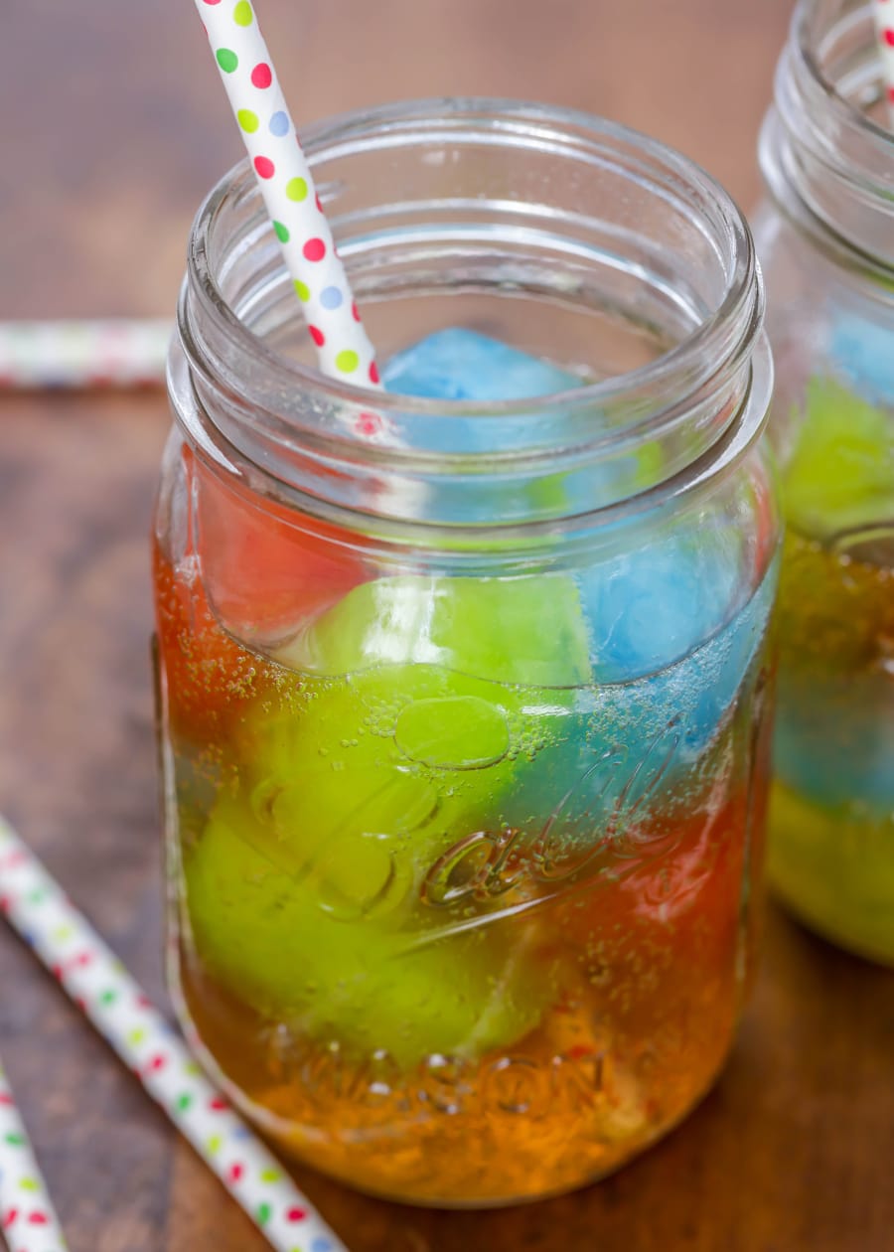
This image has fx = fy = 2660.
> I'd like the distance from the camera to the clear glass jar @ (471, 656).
About 12.4 inches.
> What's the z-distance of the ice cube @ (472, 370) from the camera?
About 13.5 inches.
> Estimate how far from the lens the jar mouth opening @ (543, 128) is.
About 13.7 inches.
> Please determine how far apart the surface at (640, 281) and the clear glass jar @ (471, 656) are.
About 2.8 inches.
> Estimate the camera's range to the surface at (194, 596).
About 13.2 inches.
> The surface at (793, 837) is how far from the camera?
About 15.6 inches.
